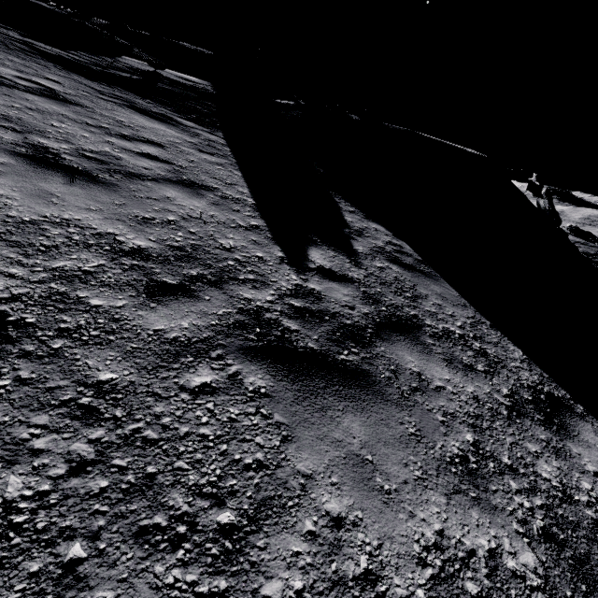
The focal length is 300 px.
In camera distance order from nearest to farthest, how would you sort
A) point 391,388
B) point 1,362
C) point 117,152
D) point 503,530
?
point 1,362, point 503,530, point 391,388, point 117,152

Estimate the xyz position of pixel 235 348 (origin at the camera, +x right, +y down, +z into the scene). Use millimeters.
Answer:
(-526, 409, 2492)

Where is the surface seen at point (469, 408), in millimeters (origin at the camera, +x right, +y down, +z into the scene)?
(1738, 1119, 3047)

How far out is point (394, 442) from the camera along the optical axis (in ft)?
7.64

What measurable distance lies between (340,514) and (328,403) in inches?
30.4

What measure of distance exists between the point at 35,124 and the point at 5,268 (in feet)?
13.7

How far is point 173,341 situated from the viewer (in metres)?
2.30

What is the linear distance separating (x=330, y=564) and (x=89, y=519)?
1.18 metres

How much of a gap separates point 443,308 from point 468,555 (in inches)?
145

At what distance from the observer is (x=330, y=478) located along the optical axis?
6.23 feet

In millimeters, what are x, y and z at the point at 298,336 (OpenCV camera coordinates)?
(-5, 370, 2926)

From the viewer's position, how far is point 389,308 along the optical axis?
4.18 metres

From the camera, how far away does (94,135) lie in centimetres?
541

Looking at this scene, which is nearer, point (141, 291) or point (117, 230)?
point (141, 291)

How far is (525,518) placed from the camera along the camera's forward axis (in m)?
2.22

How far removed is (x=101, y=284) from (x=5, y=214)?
128 cm

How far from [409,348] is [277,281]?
177 cm

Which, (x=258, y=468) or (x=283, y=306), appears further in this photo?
(x=283, y=306)

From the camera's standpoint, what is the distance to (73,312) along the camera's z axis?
85.4 inches

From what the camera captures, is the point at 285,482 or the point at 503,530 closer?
the point at 285,482

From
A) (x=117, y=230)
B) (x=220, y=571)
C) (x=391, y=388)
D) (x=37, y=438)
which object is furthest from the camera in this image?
(x=117, y=230)

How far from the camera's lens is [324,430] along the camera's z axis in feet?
7.13

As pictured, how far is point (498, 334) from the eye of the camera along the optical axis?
5.00 meters
